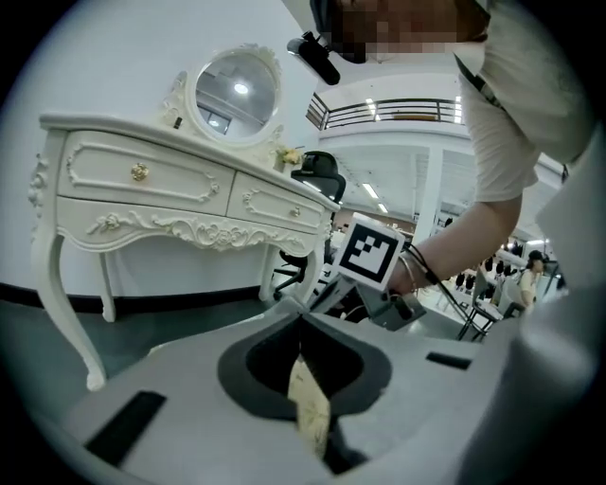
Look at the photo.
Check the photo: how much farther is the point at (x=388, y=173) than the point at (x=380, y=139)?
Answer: 1205 millimeters
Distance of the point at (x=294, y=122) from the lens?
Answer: 776 millimeters
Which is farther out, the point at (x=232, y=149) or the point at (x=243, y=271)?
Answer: the point at (x=243, y=271)
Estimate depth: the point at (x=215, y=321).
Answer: 655 millimeters
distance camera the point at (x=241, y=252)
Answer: 828 millimeters
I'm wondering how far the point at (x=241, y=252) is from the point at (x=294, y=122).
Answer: 907 millimeters
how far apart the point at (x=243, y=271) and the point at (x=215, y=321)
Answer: 348 millimeters
